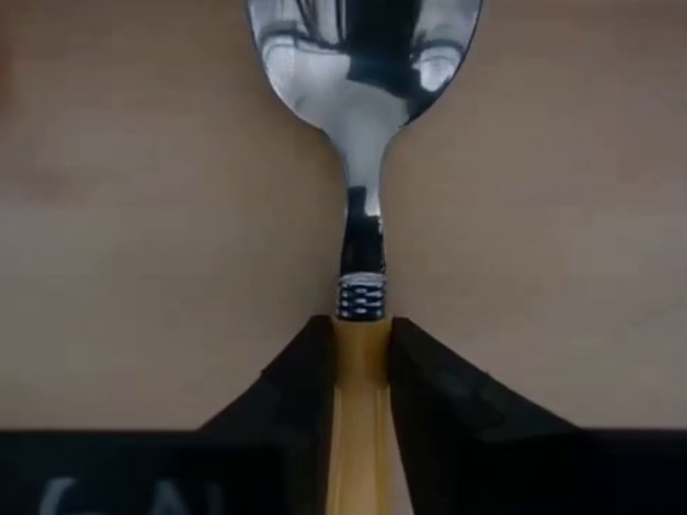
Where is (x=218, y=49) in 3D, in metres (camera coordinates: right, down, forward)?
(-0.025, -0.042, 0.093)

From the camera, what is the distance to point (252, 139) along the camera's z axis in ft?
0.322

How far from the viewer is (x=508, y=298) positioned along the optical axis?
116mm

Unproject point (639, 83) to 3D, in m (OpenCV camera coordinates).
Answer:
(0.065, -0.038, 0.105)

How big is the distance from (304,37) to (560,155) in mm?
63

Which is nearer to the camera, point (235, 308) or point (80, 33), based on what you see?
point (80, 33)

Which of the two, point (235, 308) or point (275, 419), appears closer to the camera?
point (275, 419)

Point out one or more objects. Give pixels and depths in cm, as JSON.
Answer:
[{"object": "spoon", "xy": [361, 86], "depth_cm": 9.1}]

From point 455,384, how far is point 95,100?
0.088 m

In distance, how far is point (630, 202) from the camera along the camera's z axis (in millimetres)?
113

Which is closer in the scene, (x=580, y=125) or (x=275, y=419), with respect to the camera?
(x=275, y=419)

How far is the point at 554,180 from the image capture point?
0.109 metres

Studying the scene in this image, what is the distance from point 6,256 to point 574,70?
0.432ft

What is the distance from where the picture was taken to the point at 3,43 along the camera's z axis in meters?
0.088

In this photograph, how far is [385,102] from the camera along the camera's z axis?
92 mm

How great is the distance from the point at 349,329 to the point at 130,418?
65 mm

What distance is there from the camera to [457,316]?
0.382 feet

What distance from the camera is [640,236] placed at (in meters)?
0.116
